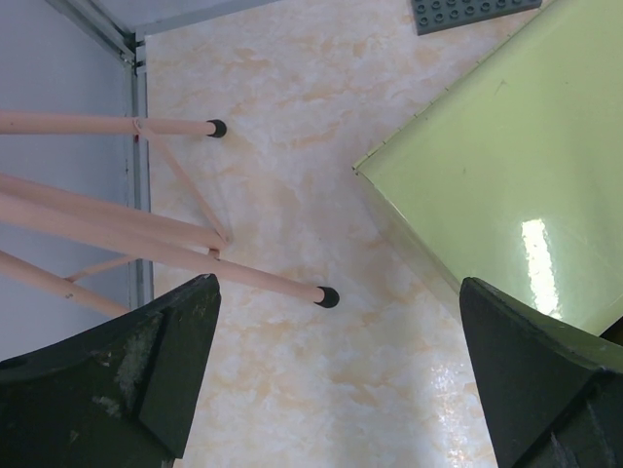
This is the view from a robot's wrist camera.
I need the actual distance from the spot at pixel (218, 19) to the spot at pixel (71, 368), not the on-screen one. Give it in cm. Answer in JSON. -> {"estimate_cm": 53.3}
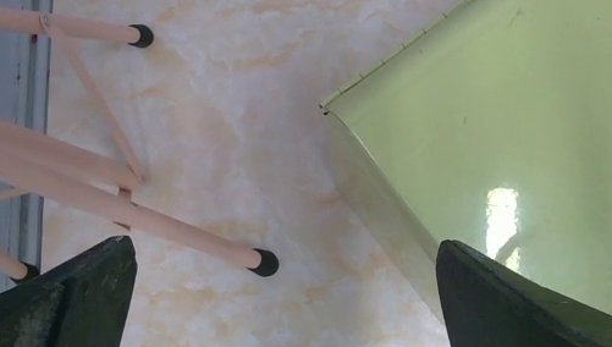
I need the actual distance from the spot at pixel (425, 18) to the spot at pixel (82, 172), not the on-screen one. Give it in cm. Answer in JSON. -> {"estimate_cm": 29.6}
